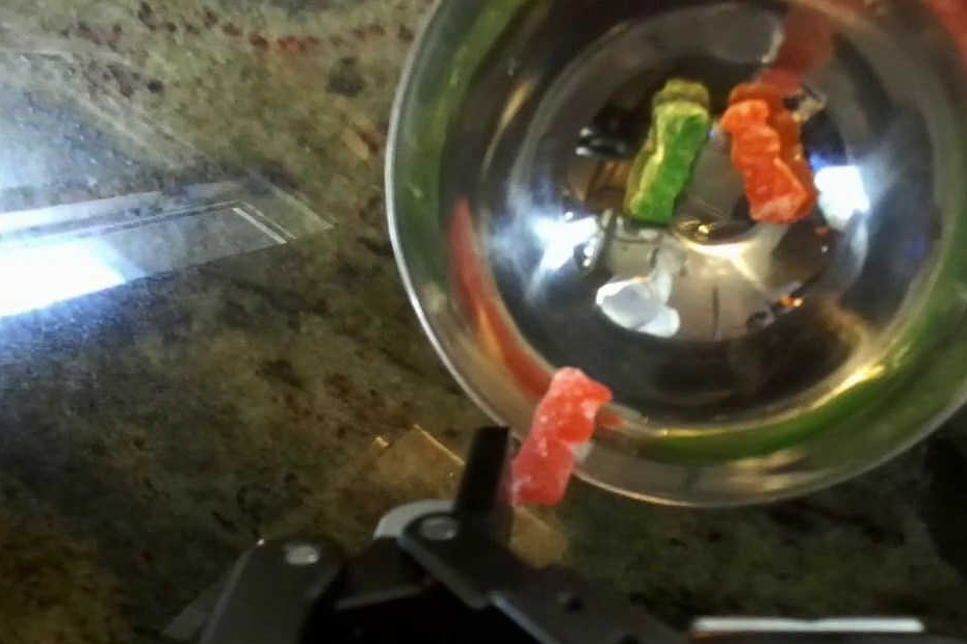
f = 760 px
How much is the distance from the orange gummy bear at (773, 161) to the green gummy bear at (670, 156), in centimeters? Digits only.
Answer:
2.4
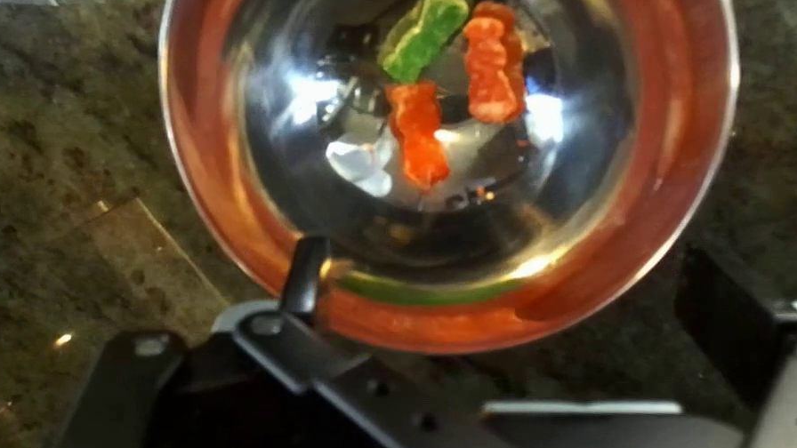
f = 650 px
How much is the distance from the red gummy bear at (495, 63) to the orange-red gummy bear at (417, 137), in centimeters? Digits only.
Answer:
3.1
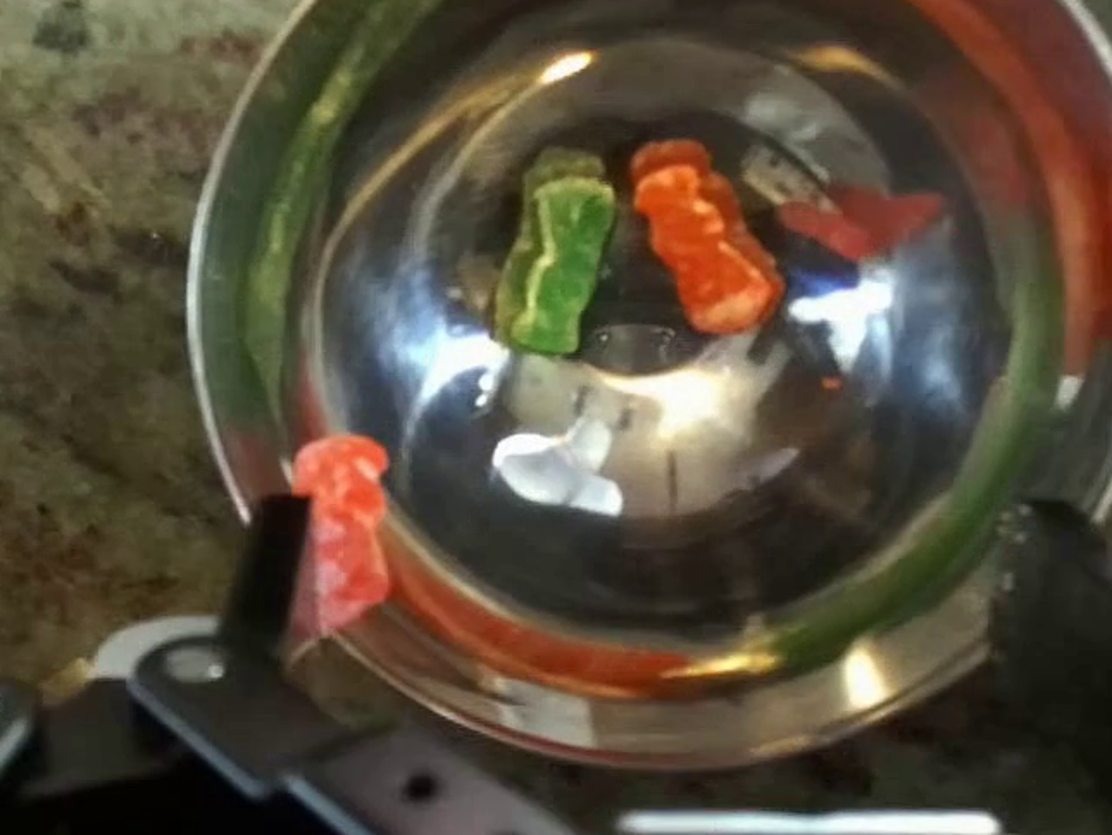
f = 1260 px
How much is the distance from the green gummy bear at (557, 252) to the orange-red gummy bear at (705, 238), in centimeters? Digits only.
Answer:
2.3
